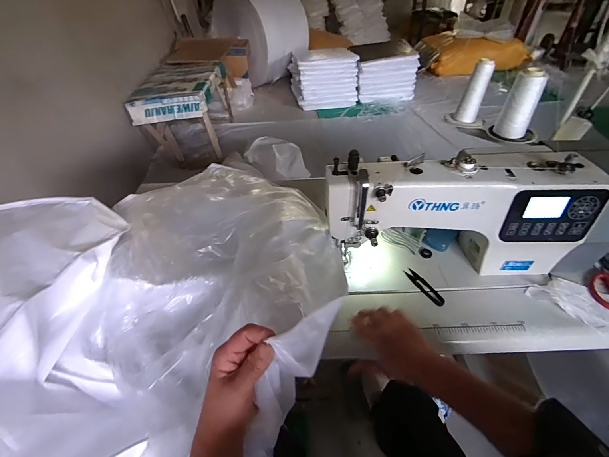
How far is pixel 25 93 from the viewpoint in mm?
1662

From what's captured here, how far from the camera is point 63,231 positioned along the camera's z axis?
535mm

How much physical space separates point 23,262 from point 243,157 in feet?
6.338

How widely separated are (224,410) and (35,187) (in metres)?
1.980

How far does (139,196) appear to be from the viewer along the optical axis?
77.7 centimetres

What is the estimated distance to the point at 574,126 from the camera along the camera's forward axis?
0.761 m

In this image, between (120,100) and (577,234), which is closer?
(577,234)

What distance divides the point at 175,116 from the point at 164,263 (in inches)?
71.74

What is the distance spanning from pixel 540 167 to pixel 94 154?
7.842 ft

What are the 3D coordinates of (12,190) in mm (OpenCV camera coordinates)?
(-1497, -195, 1557)

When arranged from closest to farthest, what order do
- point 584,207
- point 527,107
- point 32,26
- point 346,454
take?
point 584,207, point 527,107, point 346,454, point 32,26

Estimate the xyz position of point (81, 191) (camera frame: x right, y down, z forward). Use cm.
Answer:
(-141.5, -23.6, 192.7)

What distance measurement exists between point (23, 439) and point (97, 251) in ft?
0.936

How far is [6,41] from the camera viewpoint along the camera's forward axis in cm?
158.8

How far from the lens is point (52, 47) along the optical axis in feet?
5.889

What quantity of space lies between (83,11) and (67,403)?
8.221 ft

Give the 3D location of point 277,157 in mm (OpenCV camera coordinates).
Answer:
(-182, -474, 2045)

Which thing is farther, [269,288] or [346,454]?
[346,454]

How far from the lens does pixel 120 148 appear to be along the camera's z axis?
219.4 centimetres

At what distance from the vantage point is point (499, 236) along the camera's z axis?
545 mm

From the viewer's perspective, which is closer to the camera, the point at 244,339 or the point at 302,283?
the point at 244,339

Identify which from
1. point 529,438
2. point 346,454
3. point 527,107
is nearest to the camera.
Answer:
point 529,438

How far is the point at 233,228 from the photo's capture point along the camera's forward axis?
64.8cm
